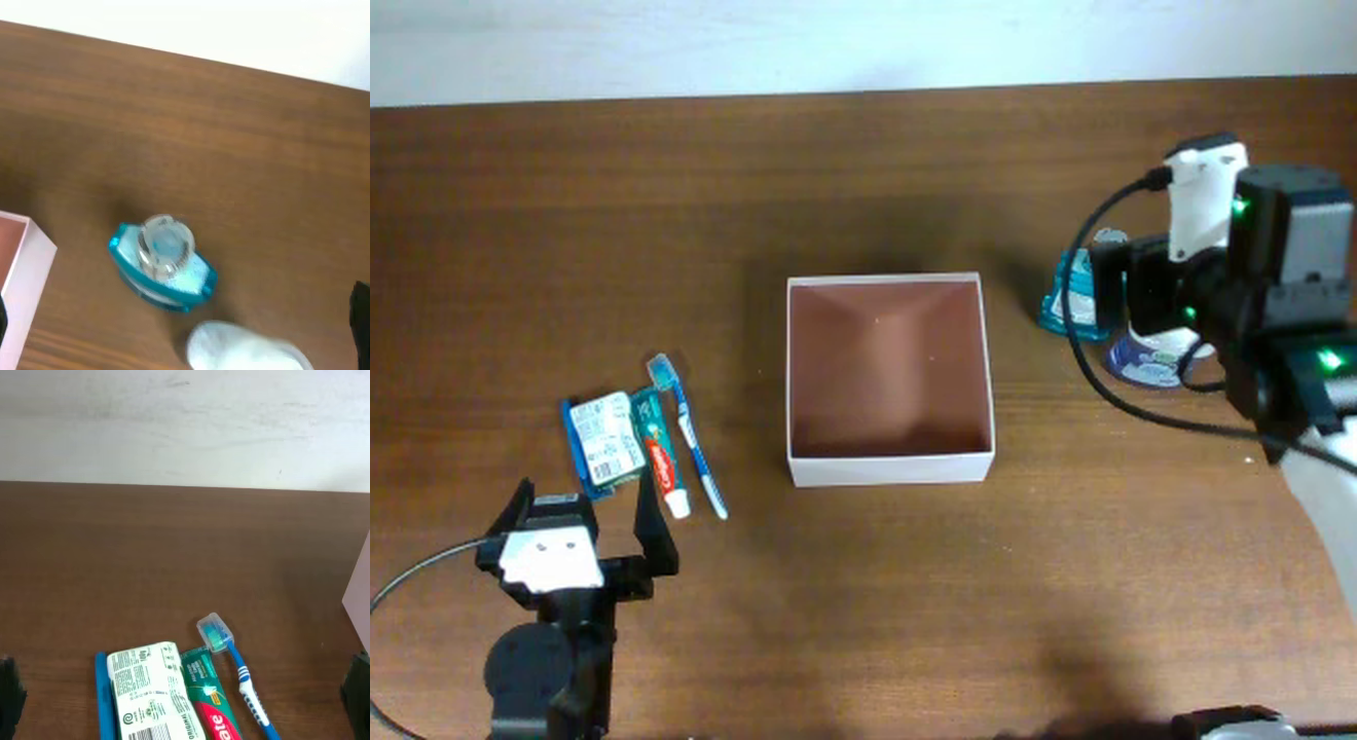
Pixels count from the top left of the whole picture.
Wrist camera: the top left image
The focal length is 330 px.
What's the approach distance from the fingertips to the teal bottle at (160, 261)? About 0.078m along the axis.
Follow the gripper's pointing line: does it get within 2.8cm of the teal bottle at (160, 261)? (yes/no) no
